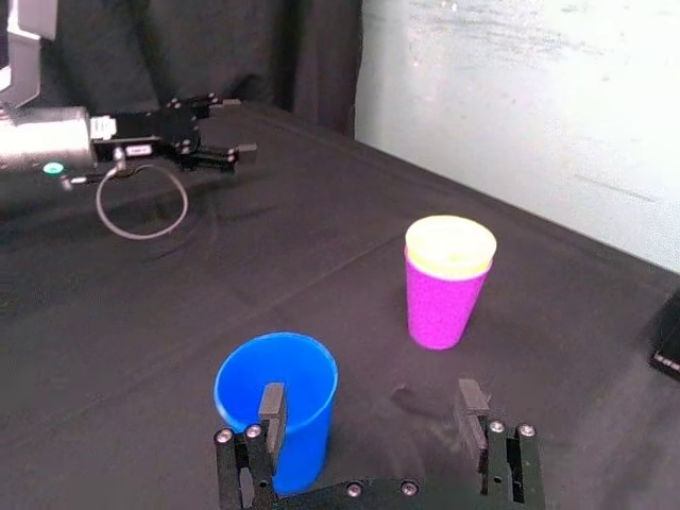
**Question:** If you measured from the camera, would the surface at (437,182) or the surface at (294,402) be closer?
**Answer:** the surface at (294,402)

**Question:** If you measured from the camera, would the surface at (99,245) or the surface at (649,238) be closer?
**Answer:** the surface at (99,245)

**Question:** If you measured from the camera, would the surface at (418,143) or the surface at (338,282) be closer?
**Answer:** the surface at (338,282)

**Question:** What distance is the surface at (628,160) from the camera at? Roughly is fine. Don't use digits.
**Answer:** six hundred thirty-six millimetres

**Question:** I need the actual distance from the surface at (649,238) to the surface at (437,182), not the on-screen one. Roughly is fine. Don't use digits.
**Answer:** three hundred sixty-six millimetres

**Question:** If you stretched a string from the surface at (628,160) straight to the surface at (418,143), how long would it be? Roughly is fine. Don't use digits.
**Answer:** four hundred thirty-four millimetres

